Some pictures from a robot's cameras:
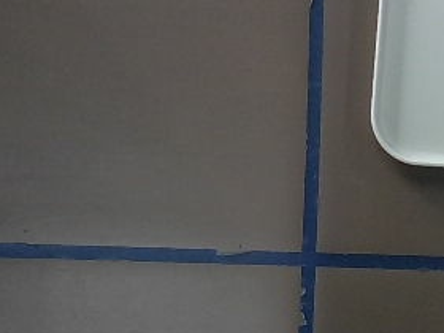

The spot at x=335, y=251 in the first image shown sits 50.4cm from the camera.
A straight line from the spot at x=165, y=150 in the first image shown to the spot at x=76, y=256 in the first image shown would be 9.6cm long.
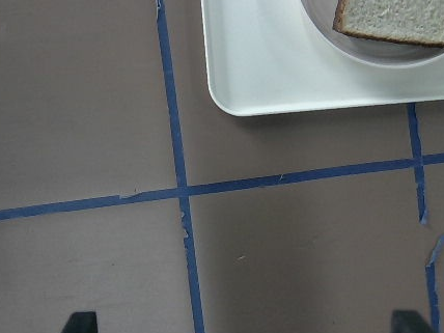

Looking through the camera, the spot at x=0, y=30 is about 46.9cm away.
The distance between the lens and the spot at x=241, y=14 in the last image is 47.9cm.
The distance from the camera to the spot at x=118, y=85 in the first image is 51.9cm.
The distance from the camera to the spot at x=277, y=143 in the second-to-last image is 50.9cm.
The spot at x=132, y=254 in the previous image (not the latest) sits 51.5cm from the camera.
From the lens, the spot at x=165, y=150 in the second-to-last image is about 51.5cm away.
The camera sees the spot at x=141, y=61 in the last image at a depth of 47.7cm.
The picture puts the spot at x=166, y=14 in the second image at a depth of 47.6cm.
